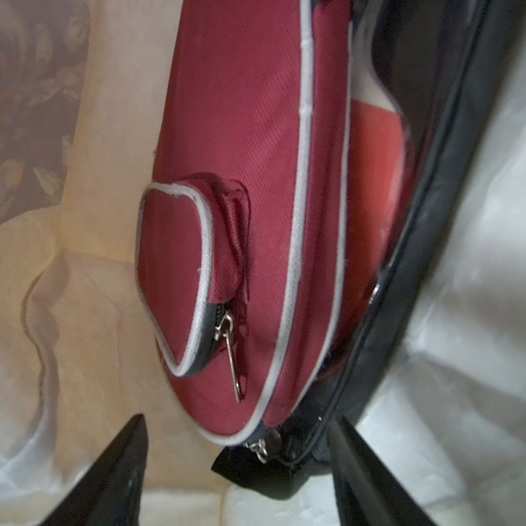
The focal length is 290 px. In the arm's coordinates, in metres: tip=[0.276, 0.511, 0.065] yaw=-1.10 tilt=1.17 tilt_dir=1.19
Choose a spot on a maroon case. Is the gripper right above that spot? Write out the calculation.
Maroon case: at (243, 182)
Spot straight below the gripper: (340, 418)
Gap right in the image: about 0.004 m
Gap up in the image: about 0.081 m
Image right, in the arm's axes = (cos(yaw), sin(yaw)) = (cos(-1.10), sin(-1.10)) = (0.454, -0.891)
Image up, in the arm's axes = (-sin(yaw), cos(yaw)) = (0.891, 0.454)
Move = gap right * image right + gap up * image up = 0.004 * (0.454, -0.891) + 0.081 * (0.891, 0.454) = (0.074, 0.033) m
Goal = tip + move = (0.276, 0.511) + (0.074, 0.033) = (0.350, 0.544) m
Length of the move = sqrt(0.074^2 + 0.033^2) = 0.081 m
Lined up (within 0.02 m)? 0.081 >= 0.02, so no
